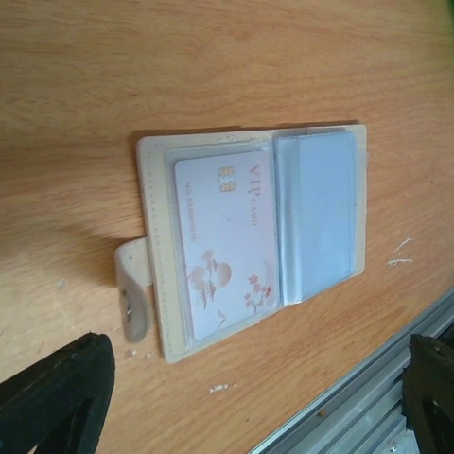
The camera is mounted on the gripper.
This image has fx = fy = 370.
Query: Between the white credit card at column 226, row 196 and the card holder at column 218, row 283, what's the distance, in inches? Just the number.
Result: 1.7
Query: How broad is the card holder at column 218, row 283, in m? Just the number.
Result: 0.100
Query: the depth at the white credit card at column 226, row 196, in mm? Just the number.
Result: 175
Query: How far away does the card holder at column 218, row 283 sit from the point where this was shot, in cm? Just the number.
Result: 18.0
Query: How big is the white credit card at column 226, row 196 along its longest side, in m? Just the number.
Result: 0.085
